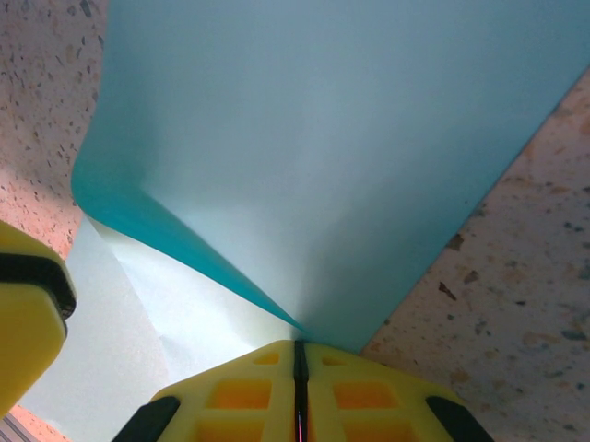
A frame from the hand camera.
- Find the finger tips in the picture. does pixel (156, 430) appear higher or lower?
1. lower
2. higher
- 1
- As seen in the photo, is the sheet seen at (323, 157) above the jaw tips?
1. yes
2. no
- 1
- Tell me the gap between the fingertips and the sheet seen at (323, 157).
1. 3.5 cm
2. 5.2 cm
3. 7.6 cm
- 2
